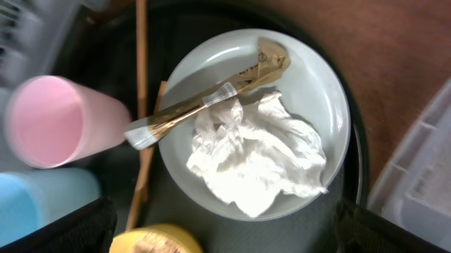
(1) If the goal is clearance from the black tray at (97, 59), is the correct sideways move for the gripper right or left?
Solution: right
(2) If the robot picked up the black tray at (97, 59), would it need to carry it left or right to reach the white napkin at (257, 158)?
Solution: right
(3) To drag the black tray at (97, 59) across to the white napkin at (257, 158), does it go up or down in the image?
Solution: down
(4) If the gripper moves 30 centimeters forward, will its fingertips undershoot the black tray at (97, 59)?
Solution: nope
